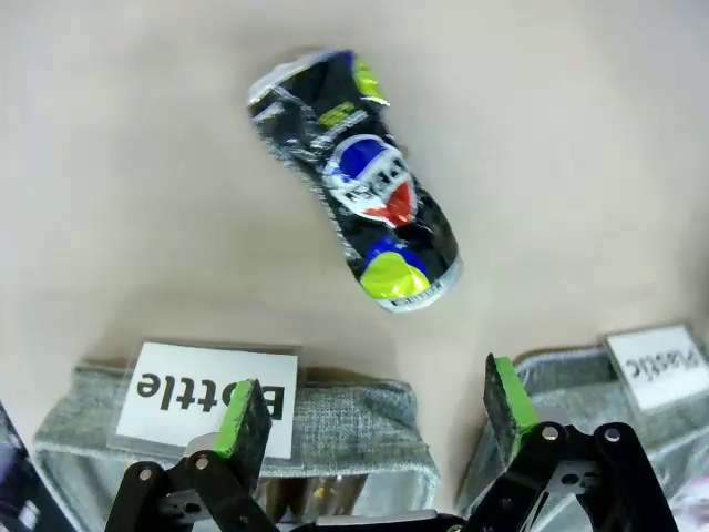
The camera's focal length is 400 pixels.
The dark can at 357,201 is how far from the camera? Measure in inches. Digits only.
7.2

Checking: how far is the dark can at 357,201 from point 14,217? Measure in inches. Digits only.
9.5

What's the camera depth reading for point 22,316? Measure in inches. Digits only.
9.3

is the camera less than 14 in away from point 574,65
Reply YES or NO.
YES

